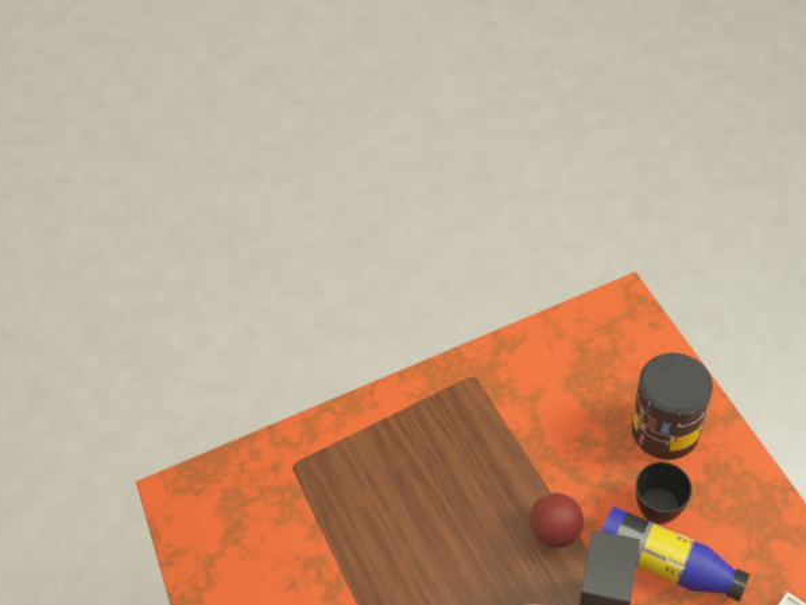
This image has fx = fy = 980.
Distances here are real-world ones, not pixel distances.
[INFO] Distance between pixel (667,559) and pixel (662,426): 13.6 cm
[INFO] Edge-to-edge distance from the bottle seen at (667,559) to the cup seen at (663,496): 0.6 cm
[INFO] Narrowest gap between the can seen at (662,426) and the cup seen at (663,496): 2.6 cm
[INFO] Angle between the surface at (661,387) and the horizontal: 0 deg
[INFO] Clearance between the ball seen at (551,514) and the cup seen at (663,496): 5.8 cm
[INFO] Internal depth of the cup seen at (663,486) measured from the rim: 4.6 cm
